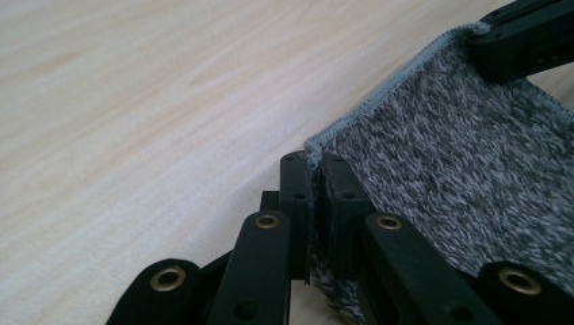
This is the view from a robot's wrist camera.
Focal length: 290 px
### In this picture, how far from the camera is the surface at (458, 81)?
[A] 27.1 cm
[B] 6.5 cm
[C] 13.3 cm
[C] 13.3 cm

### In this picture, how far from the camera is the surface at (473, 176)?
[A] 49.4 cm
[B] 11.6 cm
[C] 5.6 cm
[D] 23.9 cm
[B] 11.6 cm

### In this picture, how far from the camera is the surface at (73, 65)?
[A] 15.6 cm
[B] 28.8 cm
[A] 15.6 cm

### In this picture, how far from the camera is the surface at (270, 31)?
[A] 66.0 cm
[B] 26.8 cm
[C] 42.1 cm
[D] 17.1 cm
[D] 17.1 cm

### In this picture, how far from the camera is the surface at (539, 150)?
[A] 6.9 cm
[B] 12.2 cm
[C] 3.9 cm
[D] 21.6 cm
[B] 12.2 cm

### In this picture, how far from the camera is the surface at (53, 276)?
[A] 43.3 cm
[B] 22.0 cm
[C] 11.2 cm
[C] 11.2 cm

